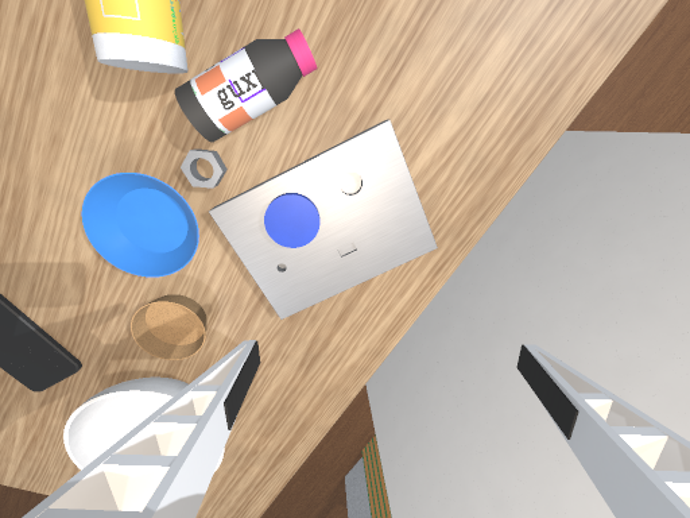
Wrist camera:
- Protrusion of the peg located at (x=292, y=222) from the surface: 0.9 cm
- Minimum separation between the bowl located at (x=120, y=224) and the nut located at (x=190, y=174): 1.3 cm
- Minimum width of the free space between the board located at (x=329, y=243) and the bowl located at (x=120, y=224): 1.3 cm
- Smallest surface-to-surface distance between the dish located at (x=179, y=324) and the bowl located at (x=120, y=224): 2.9 cm
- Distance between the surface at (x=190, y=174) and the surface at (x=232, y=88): 9.0 cm
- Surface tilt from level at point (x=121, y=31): 3°
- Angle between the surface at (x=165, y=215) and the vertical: 90°
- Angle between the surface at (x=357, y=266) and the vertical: 90°
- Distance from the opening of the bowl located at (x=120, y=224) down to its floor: 2.1 cm
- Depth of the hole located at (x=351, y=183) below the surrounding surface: 0.7 cm
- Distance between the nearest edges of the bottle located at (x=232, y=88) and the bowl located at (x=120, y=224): 5.5 cm
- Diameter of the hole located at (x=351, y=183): 2.2 cm
